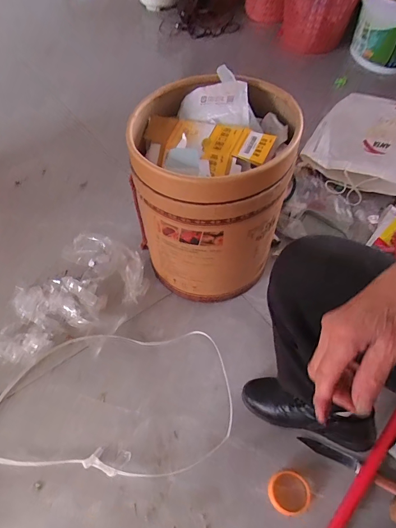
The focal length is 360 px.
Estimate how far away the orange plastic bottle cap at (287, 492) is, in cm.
66.3
